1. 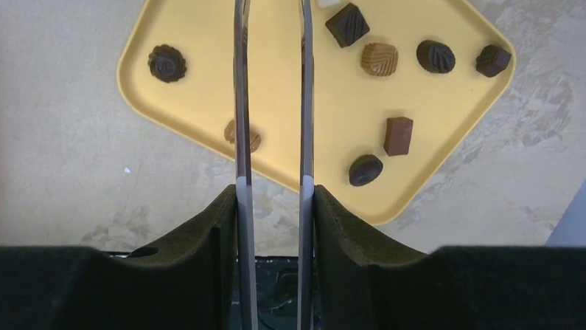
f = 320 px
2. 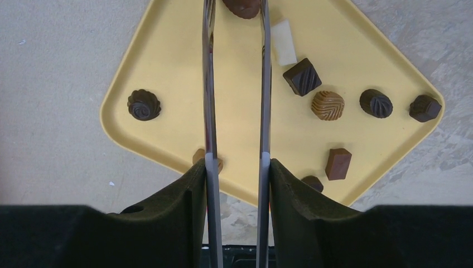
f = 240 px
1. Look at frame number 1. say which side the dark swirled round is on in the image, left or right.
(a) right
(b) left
(b)
